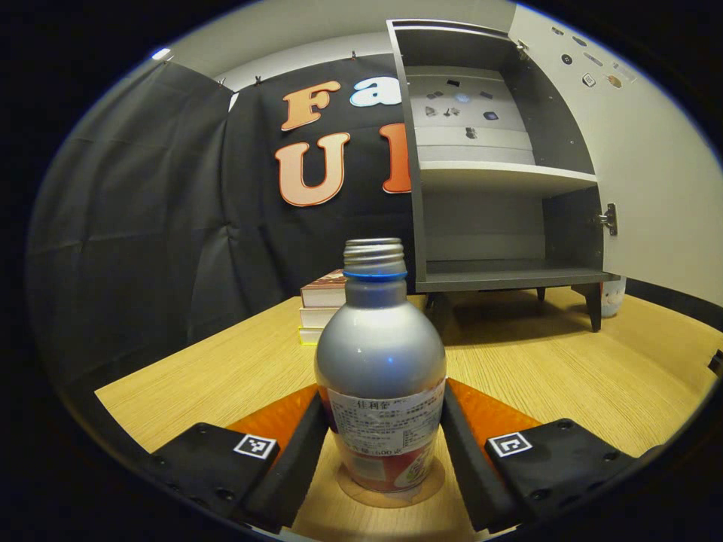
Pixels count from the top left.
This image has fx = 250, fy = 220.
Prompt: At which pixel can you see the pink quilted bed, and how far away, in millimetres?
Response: not in this picture

Prompt: The cabinet at [497, 218] is how far from the camera?
Response: 532 millimeters

Prompt: Find the table and give the pixel.
Response: [565, 384]

